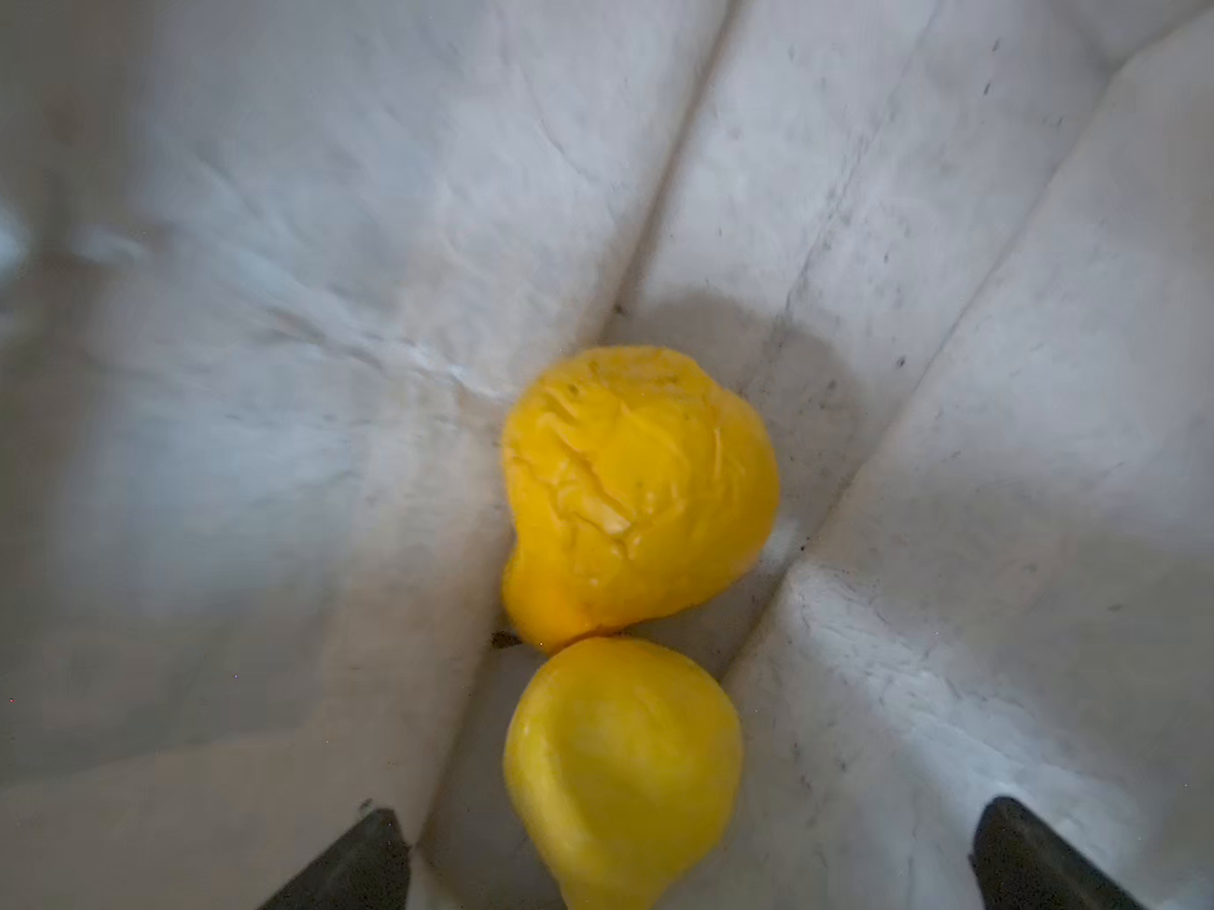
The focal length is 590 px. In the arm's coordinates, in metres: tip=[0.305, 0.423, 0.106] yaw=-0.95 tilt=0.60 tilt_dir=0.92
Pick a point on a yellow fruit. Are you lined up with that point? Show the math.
Yellow fruit: pixel (624, 749)
Going straight down, the gripper lands at: (720, 753)
Error right in the picture ≈ -0.019 m
Error up in the picture ≈ 0.003 m
Picture right, in the arm's axes = (cos(yaw), sin(yaw)) = (cos(-0.95), sin(-0.95)) = (0.582, -0.813)
Picture up, in the arm's axes = (-sin(yaw), cos(yaw)) = (0.813, 0.582)
Move = error right × picture right + error up × picture up = -0.019 × (0.582, -0.813) + 0.003 × (0.813, 0.582) = (-0.009, 0.017) m
Goal = tip + move = (0.305, 0.423) + (-0.009, 0.017) = (0.296, 0.440) m
Distance to move = √((-0.009)² + 0.017²) = 0.019 m
Lined up (within 0.02 m)? 0.019 < 0.02, so yes
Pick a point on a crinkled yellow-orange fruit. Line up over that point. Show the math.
Crinkled yellow-orange fruit: pixel (642, 475)
Going straight down, the gripper lands at: (720, 753)
Error right in the picture ≈ -0.014 m
Error up in the picture ≈ 0.058 m
Picture right, in the arm's axes = (cos(yaw), sin(yaw)) = (cos(-0.95), sin(-0.95)) = (0.582, -0.813)
Picture up, in the arm's axes = (-sin(yaw), cos(yaw)) = (0.813, 0.582)
Move = error right × picture right + error up × picture up = -0.014 × (0.582, -0.813) + 0.058 × (0.813, 0.582) = (0.039, 0.045) m
Goal = tip + move = (0.305, 0.423) + (0.039, 0.045) = (0.344, 0.468) m
Distance to move = √(0.039² + 0.045²) = 0.060 m
Lined up to begin with (within 0.02 m)? 0.060 ≥ 0.02, so no
